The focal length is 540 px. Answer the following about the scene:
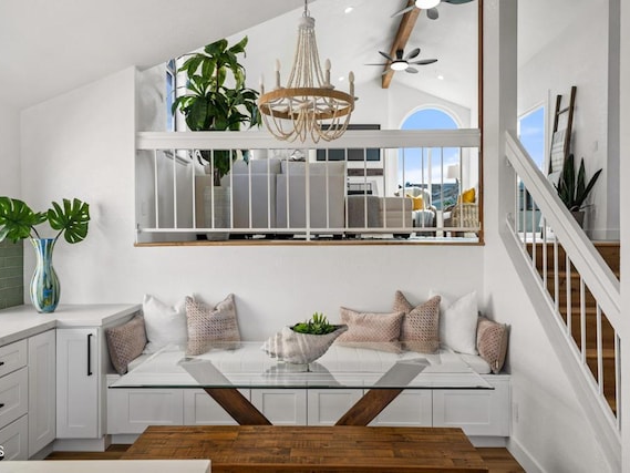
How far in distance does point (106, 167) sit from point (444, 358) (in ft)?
9.03

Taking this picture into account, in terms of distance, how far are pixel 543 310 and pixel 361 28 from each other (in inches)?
256

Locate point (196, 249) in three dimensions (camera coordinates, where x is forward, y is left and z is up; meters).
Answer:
(3.96, 0.87, -0.10)

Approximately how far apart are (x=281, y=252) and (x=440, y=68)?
6.97 m

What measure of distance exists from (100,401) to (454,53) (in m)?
7.87

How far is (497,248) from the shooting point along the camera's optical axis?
12.1 feet

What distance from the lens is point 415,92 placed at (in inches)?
439

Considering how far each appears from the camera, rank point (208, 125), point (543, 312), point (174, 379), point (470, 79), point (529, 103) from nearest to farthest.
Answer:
point (174, 379) < point (543, 312) < point (208, 125) < point (529, 103) < point (470, 79)

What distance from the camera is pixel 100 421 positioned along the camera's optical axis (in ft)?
11.0

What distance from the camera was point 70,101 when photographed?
13.0 feet

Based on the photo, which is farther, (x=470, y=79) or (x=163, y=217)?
(x=470, y=79)

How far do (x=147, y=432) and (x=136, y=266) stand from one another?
168cm

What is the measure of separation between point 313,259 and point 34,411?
201cm

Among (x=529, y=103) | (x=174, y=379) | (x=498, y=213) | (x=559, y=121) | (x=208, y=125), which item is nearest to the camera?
(x=174, y=379)

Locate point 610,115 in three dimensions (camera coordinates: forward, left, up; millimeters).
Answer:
(4930, -2692, 1099)

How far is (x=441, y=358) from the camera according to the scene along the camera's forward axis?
105 inches

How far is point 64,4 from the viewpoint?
3.09 metres

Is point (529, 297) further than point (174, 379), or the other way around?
point (529, 297)

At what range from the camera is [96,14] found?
331cm

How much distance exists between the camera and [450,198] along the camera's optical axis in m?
10.8

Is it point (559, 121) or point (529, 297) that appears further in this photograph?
point (559, 121)

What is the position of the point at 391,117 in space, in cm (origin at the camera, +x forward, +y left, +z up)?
(1114, -158, 245)

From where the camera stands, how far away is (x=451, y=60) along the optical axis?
9.26 metres
